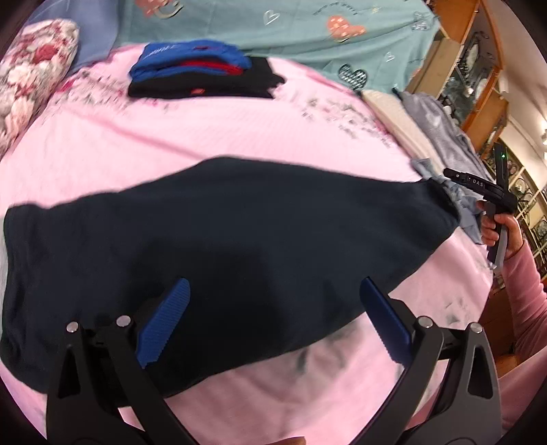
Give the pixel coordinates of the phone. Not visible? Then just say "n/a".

n/a

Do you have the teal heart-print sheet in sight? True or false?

True

